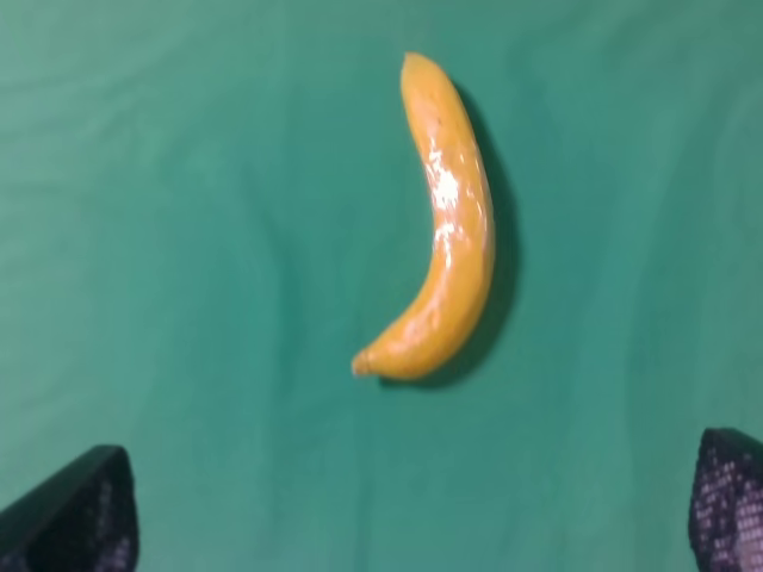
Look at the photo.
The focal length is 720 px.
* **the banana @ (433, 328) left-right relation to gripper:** right
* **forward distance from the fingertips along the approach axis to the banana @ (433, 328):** 23.1 centimetres
